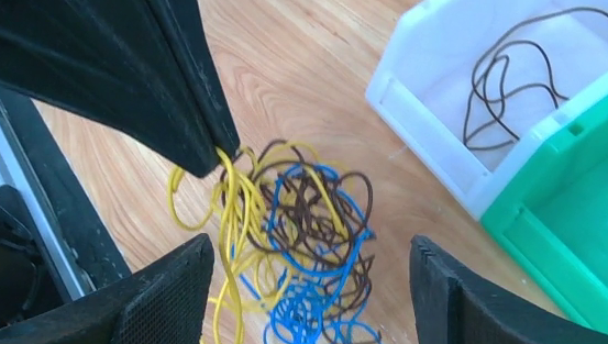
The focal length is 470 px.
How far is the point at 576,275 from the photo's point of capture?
0.24 meters

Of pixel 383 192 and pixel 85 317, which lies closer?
pixel 85 317

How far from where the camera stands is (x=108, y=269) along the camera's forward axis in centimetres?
39.5

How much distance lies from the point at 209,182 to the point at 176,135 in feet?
0.80

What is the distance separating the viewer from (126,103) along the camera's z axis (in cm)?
14.0

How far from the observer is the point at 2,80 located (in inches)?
5.31

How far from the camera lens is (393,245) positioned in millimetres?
317

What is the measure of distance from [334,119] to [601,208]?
19.6 centimetres

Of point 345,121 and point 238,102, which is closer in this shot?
point 345,121

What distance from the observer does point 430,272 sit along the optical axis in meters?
0.12

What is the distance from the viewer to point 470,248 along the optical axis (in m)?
0.30

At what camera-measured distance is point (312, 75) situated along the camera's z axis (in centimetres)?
39.9

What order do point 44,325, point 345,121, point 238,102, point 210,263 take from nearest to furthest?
point 44,325 → point 210,263 → point 345,121 → point 238,102

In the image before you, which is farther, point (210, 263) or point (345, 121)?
point (345, 121)

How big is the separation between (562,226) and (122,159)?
13.64 inches

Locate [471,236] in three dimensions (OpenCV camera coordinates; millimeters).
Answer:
(111, 43, 304)

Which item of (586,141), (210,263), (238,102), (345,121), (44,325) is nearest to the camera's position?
(44,325)

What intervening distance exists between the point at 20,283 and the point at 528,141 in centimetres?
35.7

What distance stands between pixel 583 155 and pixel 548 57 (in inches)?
4.50

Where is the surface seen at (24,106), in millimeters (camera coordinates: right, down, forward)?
(-285, -67, 501)

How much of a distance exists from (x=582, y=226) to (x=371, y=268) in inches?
5.34

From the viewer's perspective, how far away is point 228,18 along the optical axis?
458mm

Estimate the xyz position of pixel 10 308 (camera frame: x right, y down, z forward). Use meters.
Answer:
(-0.210, 0.098, 0.346)
